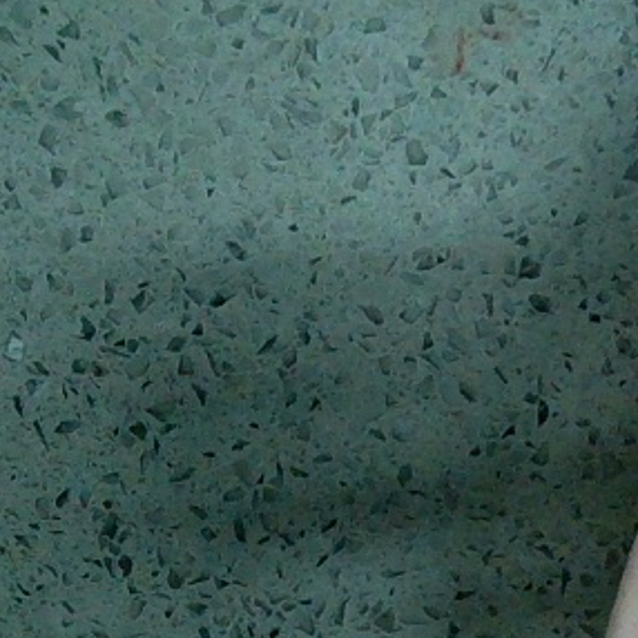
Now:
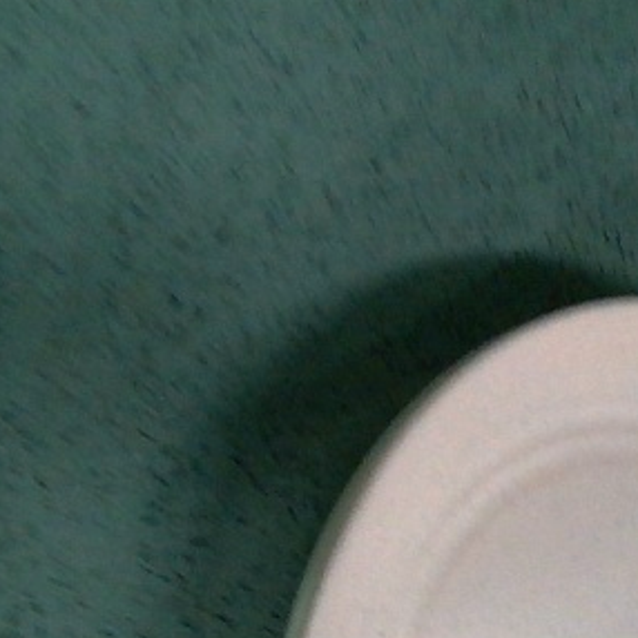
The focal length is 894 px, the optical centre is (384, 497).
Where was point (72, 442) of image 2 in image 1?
out of view
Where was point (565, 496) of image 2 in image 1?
out of view
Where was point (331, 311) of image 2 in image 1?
out of view
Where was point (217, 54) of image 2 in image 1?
out of view
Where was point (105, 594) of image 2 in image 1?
out of view
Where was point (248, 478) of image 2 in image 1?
out of view
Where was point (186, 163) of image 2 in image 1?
out of view
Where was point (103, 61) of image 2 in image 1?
out of view
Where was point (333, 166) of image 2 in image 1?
out of view
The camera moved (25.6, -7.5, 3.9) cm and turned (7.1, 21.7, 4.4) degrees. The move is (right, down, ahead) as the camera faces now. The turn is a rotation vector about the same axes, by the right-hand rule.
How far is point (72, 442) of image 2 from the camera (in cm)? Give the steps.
Match in image 1: out of view, so can't triangulate
Estimated depth ≈ 19.6 cm
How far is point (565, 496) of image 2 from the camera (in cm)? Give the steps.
Match in image 1: out of view, so can't triangulate
Estimated depth ≈ 23.5 cm
